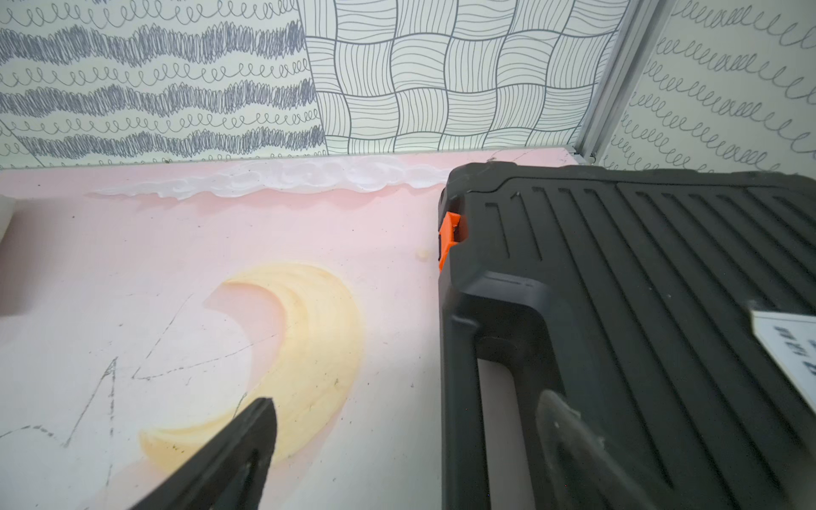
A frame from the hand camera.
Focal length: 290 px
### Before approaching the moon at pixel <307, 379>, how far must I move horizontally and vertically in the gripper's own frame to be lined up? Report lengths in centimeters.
Shift 6.6 cm to the left and 7.0 cm down.

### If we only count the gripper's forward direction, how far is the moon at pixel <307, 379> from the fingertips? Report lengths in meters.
Roughly 0.071 m.

